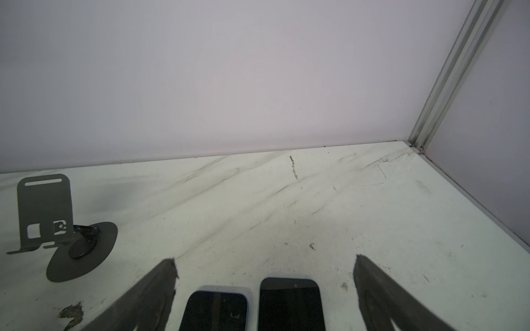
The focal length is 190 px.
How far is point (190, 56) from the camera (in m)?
0.345
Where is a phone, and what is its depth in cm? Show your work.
Position in the image: (289, 311)
Edge pixels: (259, 304), (321, 304)
Apparent span = 321 − 259 = 62 px
Actual span ≈ 6.9 cm
Distance = focal length × actual span ÷ apparent span = 190 × 6.9 ÷ 62 = 21.1 cm
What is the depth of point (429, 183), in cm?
34.2
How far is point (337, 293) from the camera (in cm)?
22.1
